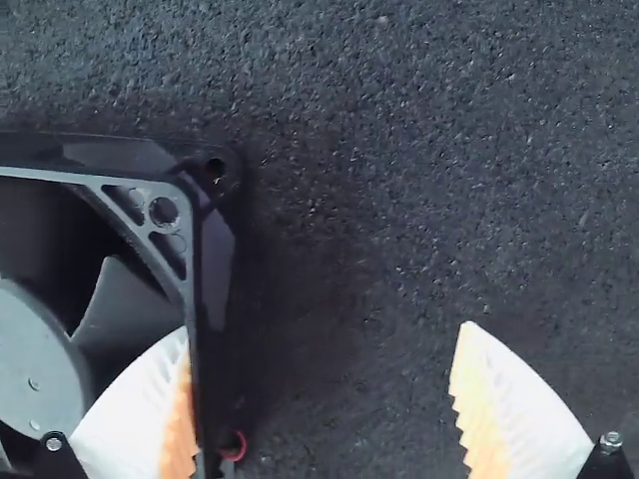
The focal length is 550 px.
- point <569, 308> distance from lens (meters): 0.11
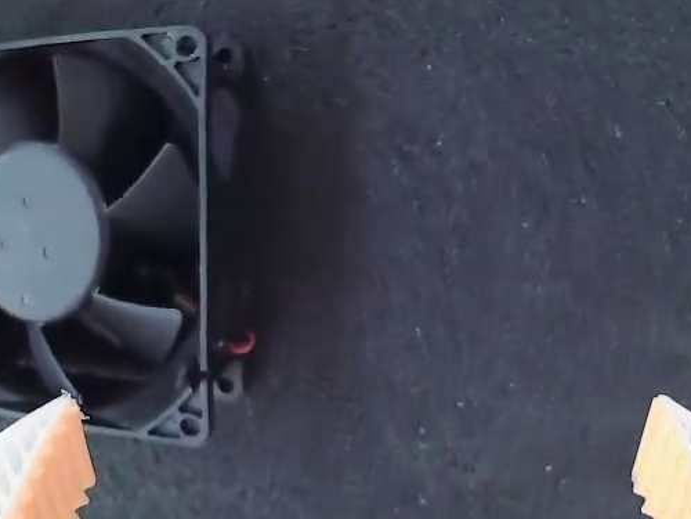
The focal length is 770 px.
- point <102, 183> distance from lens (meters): 0.17
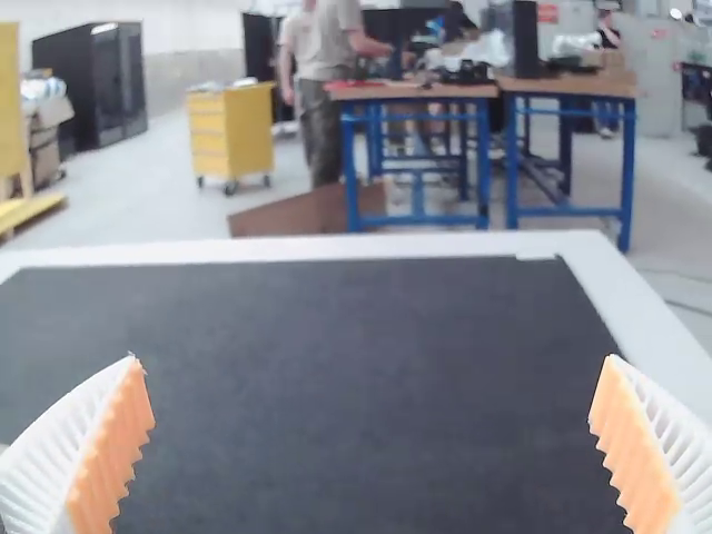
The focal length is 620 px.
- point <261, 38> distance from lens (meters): 6.38
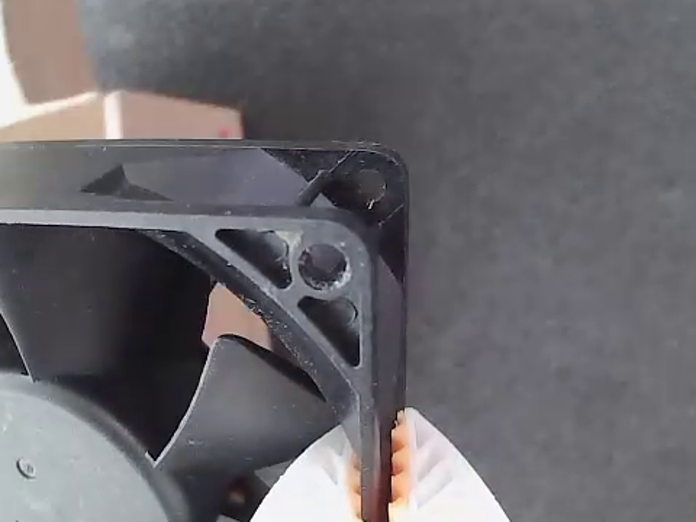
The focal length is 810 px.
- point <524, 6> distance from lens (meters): 0.29
